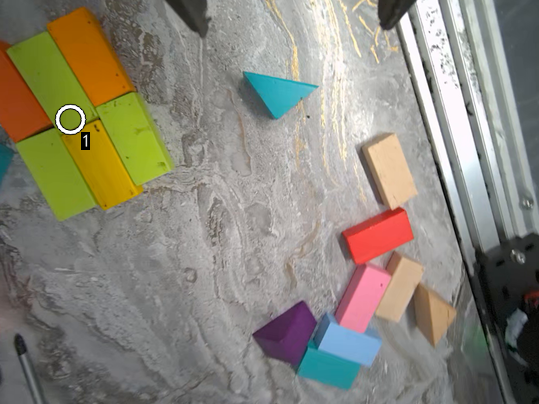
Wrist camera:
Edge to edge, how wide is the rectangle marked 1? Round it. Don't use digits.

Three centimetres.

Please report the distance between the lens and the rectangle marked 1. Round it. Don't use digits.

Twenty centimetres.

